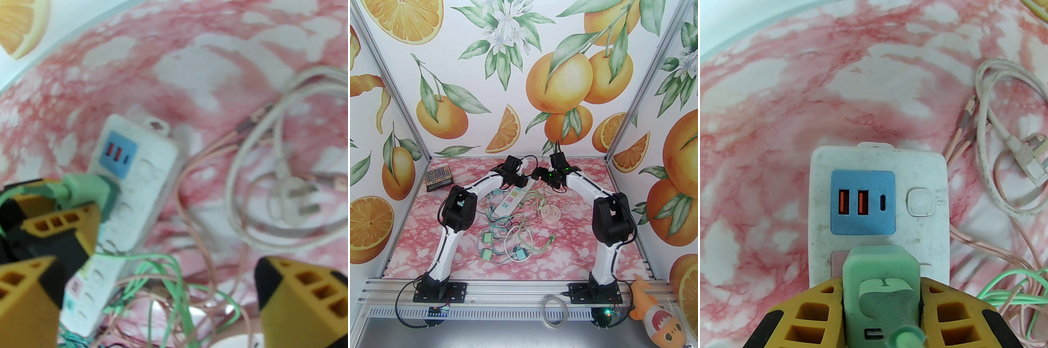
Operator: What lateral offset do the fingertips have to make up to be aligned with the white power strip at x=923, y=170, in millimeters? A rough figure will do. Leave out the unit. Use signs: + is right.
Robot: 31
Operator: How far is the green plug at x=880, y=268 from the end effector fingertips, in millimeters? A rough figure will do. Leave out the unit.
Robot: 26
Operator: Still short of the white power strip at x=923, y=170 after the jaws advance 70 millimeters straight ahead? Reply YES or NO.
Robot: NO
Operator: For pointing straight at the white power strip at x=923, y=170, is the needed shift up or down in the camera frame?
Robot: up
